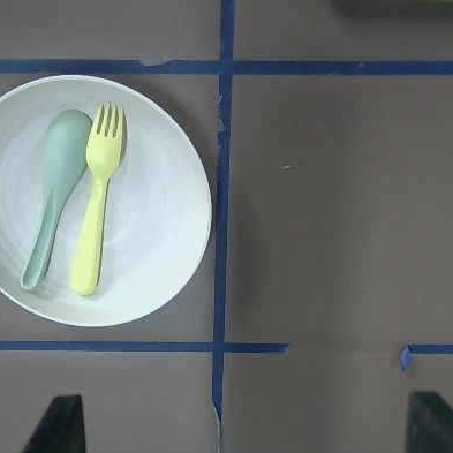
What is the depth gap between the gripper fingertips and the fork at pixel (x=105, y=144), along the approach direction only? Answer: 0.264 meters
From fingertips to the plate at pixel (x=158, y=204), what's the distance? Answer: 0.295 meters
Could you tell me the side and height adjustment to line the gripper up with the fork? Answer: left by 0.092 meters / up by 0.083 meters
